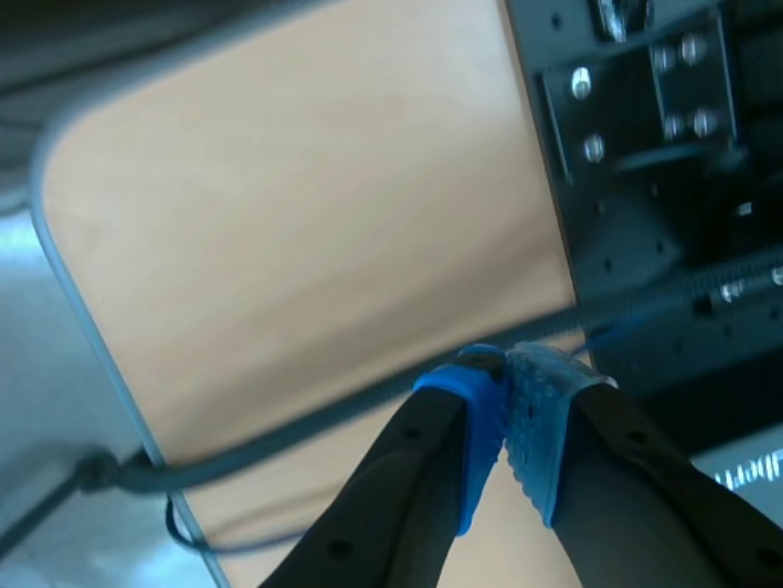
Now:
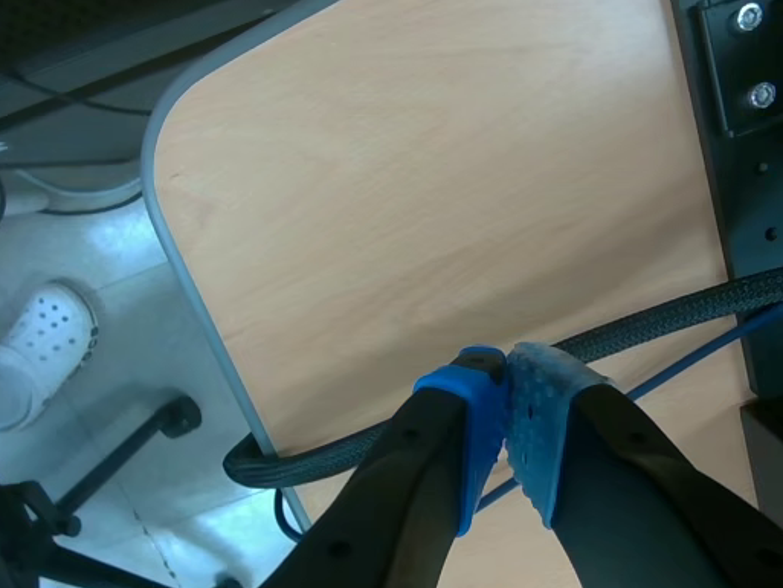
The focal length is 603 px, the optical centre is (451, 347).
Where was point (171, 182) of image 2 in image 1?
[60, 205]
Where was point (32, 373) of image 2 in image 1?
out of view
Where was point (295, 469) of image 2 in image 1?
[184, 478]
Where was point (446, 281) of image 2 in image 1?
[328, 301]
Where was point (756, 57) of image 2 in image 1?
[589, 116]
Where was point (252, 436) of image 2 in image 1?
[142, 446]
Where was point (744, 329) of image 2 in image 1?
[591, 345]
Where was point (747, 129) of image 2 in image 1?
[584, 176]
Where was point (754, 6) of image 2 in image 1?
[585, 79]
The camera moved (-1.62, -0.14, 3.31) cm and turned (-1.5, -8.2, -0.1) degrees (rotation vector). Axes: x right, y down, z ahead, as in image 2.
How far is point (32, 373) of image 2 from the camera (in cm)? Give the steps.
Match in image 1: out of view, so can't triangulate
Estimated depth ≈ 98.2 cm
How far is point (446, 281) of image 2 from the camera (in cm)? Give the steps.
Match in image 1: (328, 301)
Lens distortion: small
Without the rotation = (328, 301) rotated by (1.5, 8.2, 0.1) degrees = (416, 286)
Shift in x = 416 − 446 = -30 px
Pixels from centre = 416 − 451 = -35 px
Depth = (focal length × move right − pixels from centre × move ahead) / shift = (603 × (-1.62) − (-35) × 3.31) / (-30) = (-976.86 − (-115.85)) / (-30) = -861.01 / (-30) = 28.7 cm
